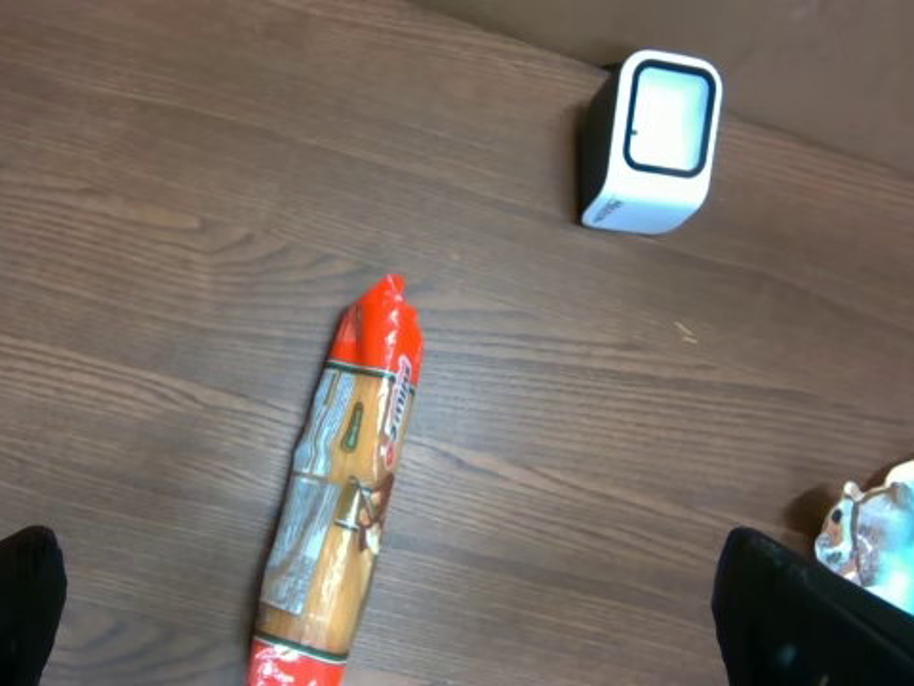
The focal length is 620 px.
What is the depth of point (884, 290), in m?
0.58
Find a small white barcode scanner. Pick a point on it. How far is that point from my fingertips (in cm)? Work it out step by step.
Where the fingertips would meet: at (374, 564), depth ≈ 9.5 cm
Small white barcode scanner: at (654, 107), depth ≈ 47.4 cm
Ahead = object depth - fingertip depth = 47.4 - 9.5 = 37.9 cm
Right of the fingertips ≈ 21.2 cm
Down from the fingertips ≈ -21.7 cm
Total distance = sqrt(ahead^2 + right^2 + down^2) = sqrt(37.9^2 + 21.2^2 + (-21.7)^2) = 48.5 cm
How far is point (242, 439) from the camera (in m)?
0.44
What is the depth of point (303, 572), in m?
0.38
